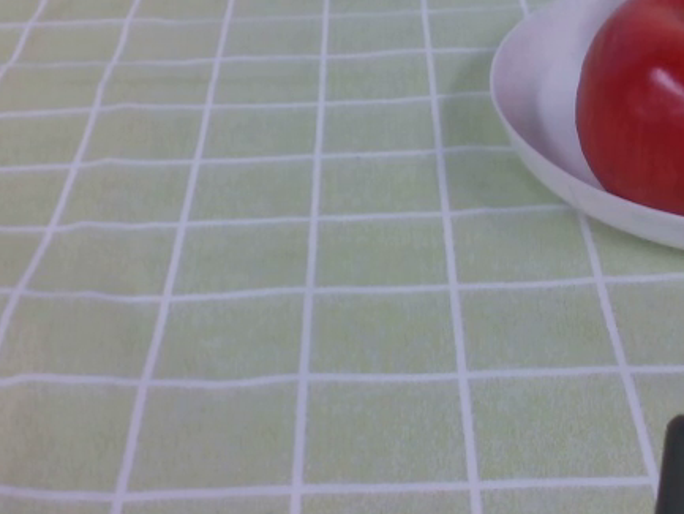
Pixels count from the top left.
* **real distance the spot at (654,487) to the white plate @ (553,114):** 18.1 cm.
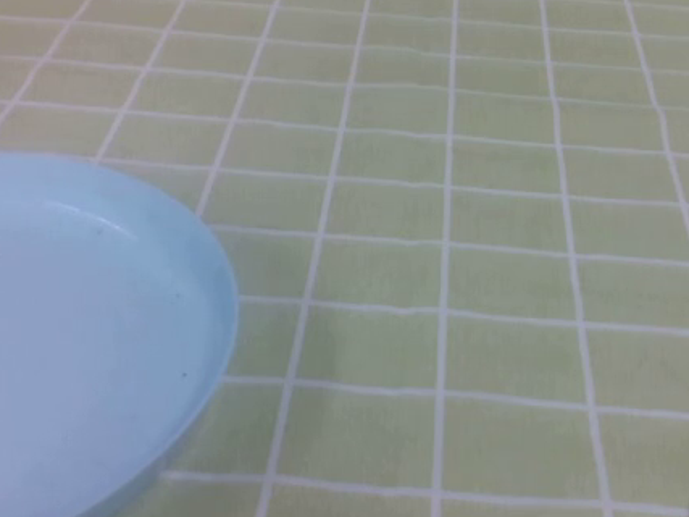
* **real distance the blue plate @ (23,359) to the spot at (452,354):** 14.3 cm.
